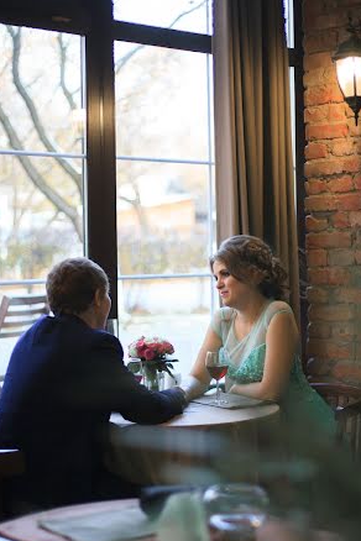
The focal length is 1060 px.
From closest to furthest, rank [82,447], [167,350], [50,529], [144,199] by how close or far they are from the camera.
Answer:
[50,529] → [82,447] → [167,350] → [144,199]

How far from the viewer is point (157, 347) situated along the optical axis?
4123 millimetres

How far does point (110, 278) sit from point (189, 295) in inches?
19.4

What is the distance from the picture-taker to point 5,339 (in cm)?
441

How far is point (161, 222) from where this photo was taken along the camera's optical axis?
5019mm

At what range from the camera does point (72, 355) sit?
3552 mm

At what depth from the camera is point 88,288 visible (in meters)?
3.75

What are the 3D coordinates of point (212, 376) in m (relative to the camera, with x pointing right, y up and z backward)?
(0.12, -0.40, -4.04)

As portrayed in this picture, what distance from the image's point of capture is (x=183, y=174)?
16.8 ft

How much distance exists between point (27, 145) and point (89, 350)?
1262 millimetres

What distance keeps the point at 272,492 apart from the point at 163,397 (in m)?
3.24

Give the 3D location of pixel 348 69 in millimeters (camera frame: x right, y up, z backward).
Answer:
(793, 951, -5019)

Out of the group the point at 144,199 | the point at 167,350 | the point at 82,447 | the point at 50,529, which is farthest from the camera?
the point at 144,199

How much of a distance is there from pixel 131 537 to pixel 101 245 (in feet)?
13.3

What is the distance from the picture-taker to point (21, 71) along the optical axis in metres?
4.45

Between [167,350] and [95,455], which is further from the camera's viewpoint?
[167,350]

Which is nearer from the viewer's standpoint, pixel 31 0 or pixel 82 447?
pixel 82 447

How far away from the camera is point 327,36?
5.31 meters

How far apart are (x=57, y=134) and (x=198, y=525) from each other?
417 centimetres

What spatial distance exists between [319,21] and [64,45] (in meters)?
1.39

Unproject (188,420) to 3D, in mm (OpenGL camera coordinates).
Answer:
(29, -536, -3775)

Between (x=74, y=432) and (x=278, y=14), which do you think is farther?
(x=278, y=14)

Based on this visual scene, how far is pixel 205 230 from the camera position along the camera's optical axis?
17.1 ft
